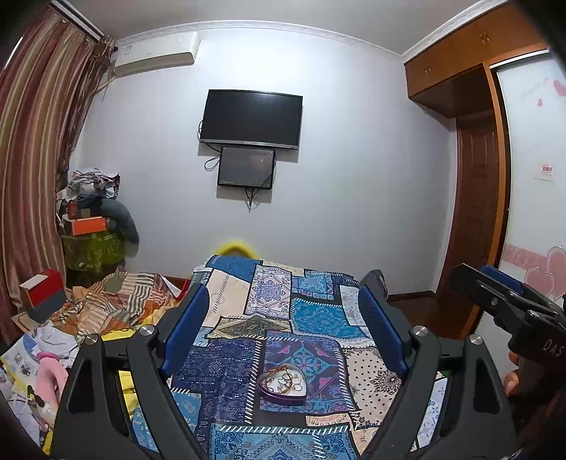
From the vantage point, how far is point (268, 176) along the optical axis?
5.021 ft

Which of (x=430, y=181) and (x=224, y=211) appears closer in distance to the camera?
(x=224, y=211)

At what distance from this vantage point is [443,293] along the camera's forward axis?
1796mm

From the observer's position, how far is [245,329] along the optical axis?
1.937 ft

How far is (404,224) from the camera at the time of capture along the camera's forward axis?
5.976ft

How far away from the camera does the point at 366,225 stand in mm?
1771

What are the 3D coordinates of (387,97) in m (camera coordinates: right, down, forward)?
(0.958, -1.216, 1.585)

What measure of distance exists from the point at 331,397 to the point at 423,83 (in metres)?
2.25

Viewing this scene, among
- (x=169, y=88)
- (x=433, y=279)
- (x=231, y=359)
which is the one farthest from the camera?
(x=433, y=279)

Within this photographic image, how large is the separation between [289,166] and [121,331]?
4.884ft

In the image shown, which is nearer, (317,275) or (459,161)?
(317,275)

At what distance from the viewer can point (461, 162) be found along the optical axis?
1.63m

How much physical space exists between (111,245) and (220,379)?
4.989ft

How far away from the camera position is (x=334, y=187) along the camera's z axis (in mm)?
1679

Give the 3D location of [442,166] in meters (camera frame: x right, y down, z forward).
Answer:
(1.658, -0.650, 1.771)

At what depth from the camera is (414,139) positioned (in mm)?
1689

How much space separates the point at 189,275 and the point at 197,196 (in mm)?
660

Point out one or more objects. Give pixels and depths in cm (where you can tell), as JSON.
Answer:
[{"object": "wardrobe", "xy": [474, 198]}, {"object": "red box", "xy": [42, 287]}, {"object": "blue patchwork bedspread", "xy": [311, 311], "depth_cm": 81.2}, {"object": "purple heart-shaped tin", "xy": [282, 385], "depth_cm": 35.0}]
